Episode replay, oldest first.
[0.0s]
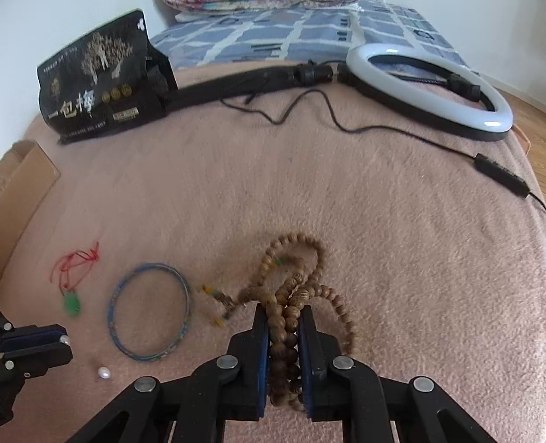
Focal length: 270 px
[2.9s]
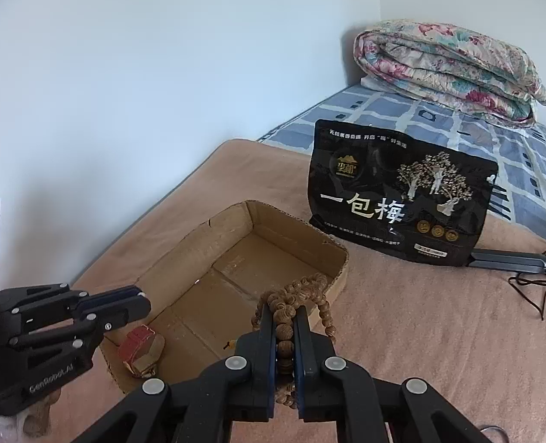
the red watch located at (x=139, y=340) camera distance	21.8 cm
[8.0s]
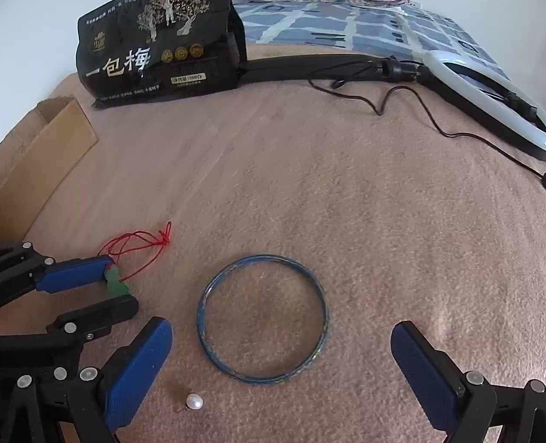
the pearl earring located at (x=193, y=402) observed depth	10.3 cm
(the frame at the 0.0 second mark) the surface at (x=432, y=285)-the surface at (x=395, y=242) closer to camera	the surface at (x=432, y=285)
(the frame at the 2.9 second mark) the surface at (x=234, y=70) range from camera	52.0 cm
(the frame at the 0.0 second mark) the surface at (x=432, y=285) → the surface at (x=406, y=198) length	7.3 cm
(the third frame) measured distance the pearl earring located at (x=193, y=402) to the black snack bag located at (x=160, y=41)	33.9 cm
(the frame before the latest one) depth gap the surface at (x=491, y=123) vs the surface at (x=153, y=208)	16.8 cm
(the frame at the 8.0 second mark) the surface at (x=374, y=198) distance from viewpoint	16.9 cm
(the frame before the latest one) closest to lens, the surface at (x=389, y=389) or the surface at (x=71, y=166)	the surface at (x=389, y=389)
